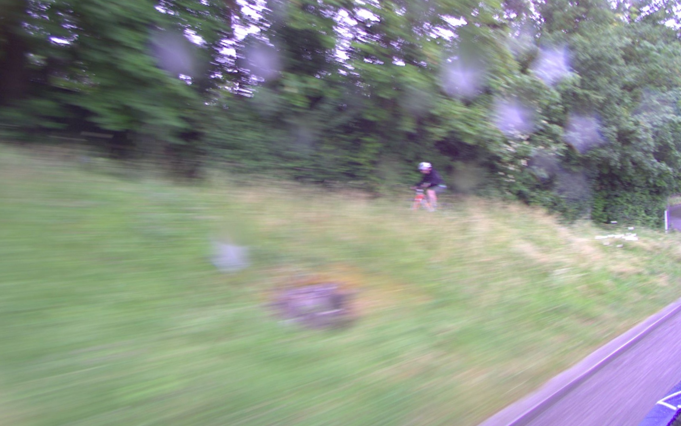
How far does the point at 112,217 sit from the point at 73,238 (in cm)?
70

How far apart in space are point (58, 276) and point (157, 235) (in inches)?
47.5

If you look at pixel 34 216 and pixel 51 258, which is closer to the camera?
pixel 51 258

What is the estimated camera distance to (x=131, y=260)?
4459 millimetres

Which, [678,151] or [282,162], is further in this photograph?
[678,151]

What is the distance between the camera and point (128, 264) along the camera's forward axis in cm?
432

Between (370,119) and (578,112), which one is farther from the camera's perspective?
(578,112)

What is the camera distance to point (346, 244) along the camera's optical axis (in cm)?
639

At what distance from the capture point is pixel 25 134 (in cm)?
1020

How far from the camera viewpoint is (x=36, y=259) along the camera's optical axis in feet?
12.7

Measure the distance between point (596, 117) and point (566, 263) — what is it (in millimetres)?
12104

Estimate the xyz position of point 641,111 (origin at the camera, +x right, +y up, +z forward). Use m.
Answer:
(13.02, 4.22, 16.97)

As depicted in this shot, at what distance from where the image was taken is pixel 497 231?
7.88 m

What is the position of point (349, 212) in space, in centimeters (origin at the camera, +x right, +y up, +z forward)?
(16, 2, 710)

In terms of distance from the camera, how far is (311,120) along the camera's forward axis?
10.3 meters

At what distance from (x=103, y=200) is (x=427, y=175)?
7846 millimetres

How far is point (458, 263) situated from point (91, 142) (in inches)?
477

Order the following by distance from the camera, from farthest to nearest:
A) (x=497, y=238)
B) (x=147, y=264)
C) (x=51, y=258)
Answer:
(x=497, y=238), (x=147, y=264), (x=51, y=258)

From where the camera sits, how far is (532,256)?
6.32m

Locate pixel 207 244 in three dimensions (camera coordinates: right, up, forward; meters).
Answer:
(-1.66, -0.38, 5.09)

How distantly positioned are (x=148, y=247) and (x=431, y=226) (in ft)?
16.0

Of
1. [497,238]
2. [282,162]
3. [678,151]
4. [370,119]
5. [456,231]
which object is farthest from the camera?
[678,151]

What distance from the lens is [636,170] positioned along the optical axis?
15.8 meters
